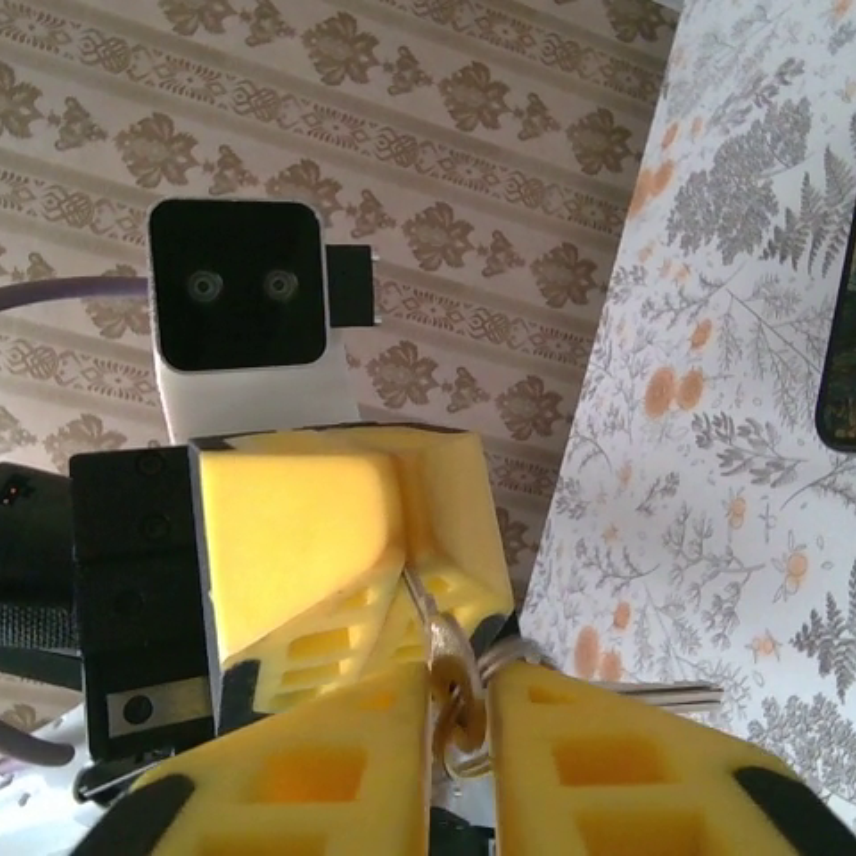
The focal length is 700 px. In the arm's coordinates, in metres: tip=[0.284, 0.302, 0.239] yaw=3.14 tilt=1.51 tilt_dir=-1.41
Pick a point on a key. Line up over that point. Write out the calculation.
Key: at (448, 662)
Going straight down, the gripper lands: right of the image
Error right in the image ≈ 0.006 m, after correcting for the viewing angle (in raw pixels, the point is left of the landing spot)
Error up in the image ≈ -0.001 m
Image right, in the arm's axes = (cos(yaw), sin(yaw)) = (cos(3.14), sin(3.14)) = (-1.000, 0.002)
Image up, in the arm's axes = (-sin(yaw), cos(yaw)) = (-0.002, -1.000)
Move = error right × image right + error up × image up = 0.006 × (-1.000, 0.002) + (-0.001) × (-0.002, -1.000) = (-0.006, 0.001) m
Goal = tip + move = (0.284, 0.302) + (-0.006, 0.001) = (0.278, 0.303) m
Distance to move = √((-0.006)² + 0.001²) = 0.006 m
Lined up before the move (within 0.02 m)? 0.006 < 0.02, so yes
